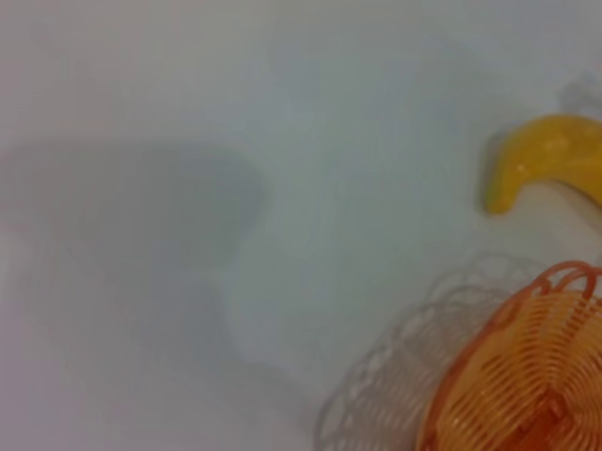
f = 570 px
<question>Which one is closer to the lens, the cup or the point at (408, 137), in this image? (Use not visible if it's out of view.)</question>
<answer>not visible</answer>
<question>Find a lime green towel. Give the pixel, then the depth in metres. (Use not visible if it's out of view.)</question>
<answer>not visible</answer>
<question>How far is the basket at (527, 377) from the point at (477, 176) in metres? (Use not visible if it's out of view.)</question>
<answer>Approximately 0.12 m.</answer>
